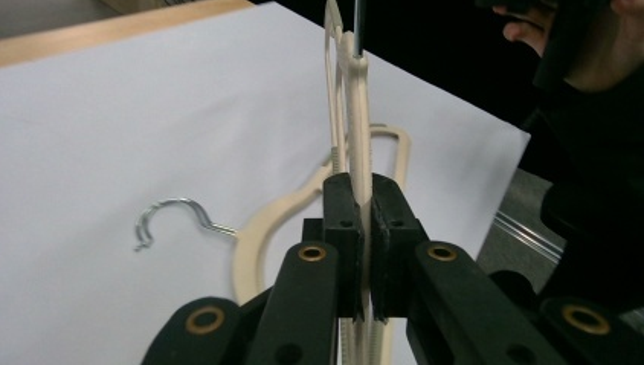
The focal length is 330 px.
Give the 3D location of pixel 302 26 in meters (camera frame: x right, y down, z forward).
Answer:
(-0.033, -0.269, 0.569)

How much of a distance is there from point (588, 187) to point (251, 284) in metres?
0.35

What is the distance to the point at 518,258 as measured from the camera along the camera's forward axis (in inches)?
43.82

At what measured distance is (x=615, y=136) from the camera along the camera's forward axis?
28.3cm

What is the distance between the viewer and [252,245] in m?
0.27

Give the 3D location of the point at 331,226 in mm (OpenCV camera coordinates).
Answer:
(2, 11, 79)

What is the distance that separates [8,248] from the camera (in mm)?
230

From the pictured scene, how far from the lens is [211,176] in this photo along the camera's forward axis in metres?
0.31

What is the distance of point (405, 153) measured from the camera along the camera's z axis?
388 millimetres

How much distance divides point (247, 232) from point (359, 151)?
0.20m

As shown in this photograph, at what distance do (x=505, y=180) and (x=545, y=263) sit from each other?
959mm

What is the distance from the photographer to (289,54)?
49.4cm

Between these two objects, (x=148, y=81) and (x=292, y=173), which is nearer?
(x=292, y=173)

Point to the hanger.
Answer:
[357, 113]

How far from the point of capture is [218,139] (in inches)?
13.55

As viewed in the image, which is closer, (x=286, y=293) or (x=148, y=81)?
(x=286, y=293)

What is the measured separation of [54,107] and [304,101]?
0.26m

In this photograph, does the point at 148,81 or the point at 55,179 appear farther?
the point at 148,81
